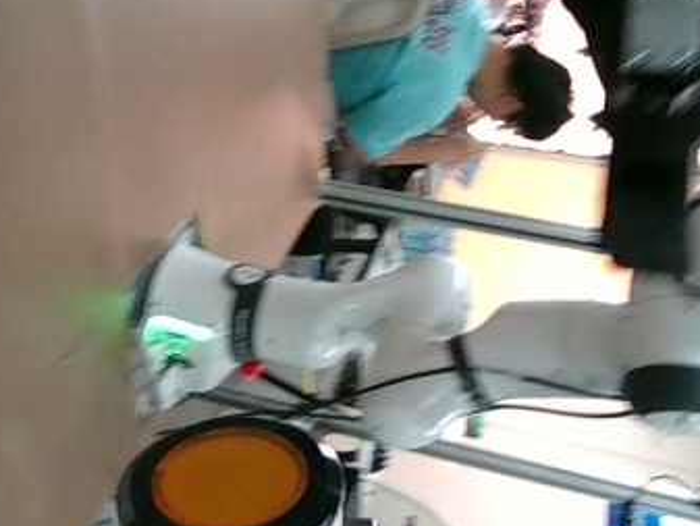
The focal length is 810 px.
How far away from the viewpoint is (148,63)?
929 mm

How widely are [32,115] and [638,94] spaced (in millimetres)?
579

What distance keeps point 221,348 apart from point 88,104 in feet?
1.177

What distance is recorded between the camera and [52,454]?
88.2cm

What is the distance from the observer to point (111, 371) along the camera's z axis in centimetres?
97.7

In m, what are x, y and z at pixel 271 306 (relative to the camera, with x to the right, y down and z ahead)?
(-0.101, 0.055, 1.017)

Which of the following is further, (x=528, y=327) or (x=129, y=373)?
(x=129, y=373)

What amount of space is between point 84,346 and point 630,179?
0.698m

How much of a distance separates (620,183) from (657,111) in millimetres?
41

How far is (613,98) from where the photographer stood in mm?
349

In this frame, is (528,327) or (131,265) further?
(131,265)

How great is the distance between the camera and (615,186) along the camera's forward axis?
14.89 inches

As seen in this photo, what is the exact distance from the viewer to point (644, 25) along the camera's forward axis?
32.4 cm

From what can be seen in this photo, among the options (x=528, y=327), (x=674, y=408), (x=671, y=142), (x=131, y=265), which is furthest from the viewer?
(x=131, y=265)

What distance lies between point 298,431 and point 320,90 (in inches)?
60.04

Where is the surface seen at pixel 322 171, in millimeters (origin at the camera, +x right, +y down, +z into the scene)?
(-61, -197, 1743)

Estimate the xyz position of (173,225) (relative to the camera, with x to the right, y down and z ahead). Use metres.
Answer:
(-0.239, -0.050, 1.074)

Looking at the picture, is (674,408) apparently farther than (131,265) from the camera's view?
No

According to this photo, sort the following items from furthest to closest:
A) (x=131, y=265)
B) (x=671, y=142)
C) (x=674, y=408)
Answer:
(x=131, y=265)
(x=674, y=408)
(x=671, y=142)

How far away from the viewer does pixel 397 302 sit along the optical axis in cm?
99.0

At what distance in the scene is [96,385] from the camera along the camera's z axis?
948 mm

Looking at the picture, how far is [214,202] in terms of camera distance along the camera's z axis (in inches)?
47.11

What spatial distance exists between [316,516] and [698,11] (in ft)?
0.907
